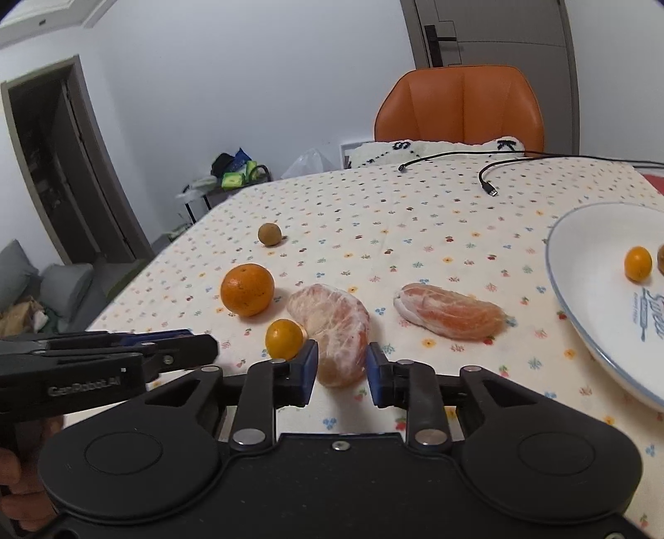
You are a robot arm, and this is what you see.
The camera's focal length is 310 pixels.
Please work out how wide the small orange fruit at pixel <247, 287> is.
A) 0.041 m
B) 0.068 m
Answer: A
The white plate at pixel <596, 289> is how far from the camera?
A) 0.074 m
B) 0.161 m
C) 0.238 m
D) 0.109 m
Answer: B
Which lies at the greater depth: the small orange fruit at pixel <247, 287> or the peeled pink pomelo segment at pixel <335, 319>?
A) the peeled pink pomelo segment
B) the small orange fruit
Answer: B
